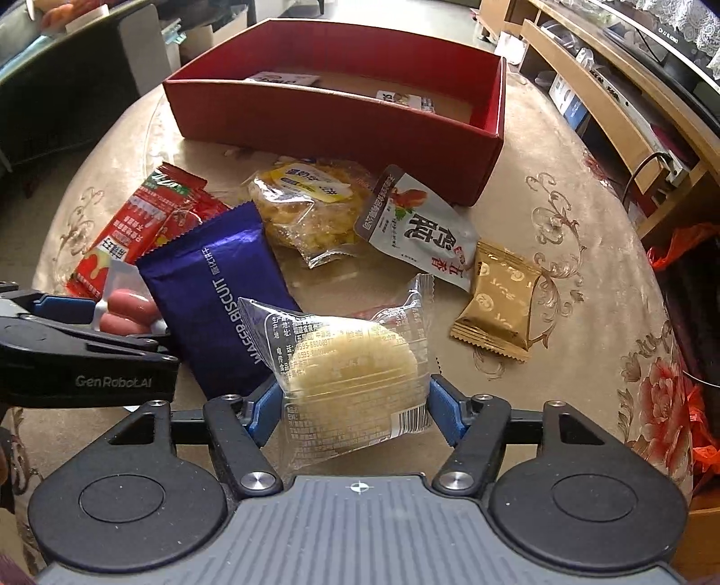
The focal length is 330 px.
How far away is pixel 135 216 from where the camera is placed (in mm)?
207

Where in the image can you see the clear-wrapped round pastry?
(355, 368)

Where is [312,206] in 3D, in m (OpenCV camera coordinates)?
(-0.026, -0.053, 0.174)

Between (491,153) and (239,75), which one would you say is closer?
(491,153)

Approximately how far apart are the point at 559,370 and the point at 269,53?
42.9cm

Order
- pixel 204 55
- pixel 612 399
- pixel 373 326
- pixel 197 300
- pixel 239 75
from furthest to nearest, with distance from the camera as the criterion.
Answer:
1. pixel 239 75
2. pixel 204 55
3. pixel 612 399
4. pixel 197 300
5. pixel 373 326

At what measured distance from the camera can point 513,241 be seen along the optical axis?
22.5 cm

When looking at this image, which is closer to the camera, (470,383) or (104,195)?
(470,383)

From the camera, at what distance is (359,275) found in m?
0.206

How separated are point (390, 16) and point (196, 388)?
1839 millimetres

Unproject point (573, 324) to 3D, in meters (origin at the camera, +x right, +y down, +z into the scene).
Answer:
(0.147, 0.014, 0.199)

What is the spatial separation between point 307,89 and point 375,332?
16.9 centimetres

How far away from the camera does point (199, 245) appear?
156 millimetres

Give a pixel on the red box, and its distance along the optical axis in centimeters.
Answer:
[333,121], 20.4 centimeters

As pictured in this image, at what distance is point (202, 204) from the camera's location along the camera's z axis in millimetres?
201

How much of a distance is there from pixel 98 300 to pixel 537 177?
365 mm

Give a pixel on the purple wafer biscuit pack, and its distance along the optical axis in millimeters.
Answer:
(216, 293), 154 millimeters

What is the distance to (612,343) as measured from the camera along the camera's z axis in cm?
19.4

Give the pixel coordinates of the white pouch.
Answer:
(414, 224)

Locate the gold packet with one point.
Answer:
(500, 301)

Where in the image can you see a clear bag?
(306,211)

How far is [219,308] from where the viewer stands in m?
0.155

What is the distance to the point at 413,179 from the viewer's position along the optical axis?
8.13 inches
